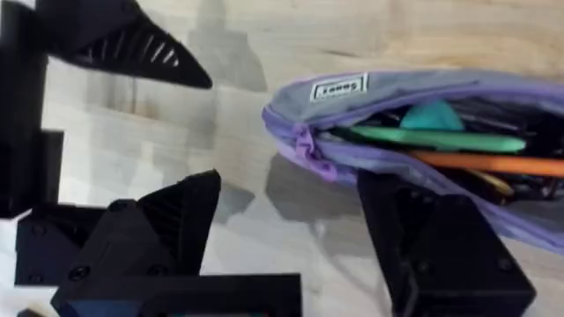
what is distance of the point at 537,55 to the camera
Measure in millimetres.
226

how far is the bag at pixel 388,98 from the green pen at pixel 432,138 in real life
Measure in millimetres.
45

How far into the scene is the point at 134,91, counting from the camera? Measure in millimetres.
346

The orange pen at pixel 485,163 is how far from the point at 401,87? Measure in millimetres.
78

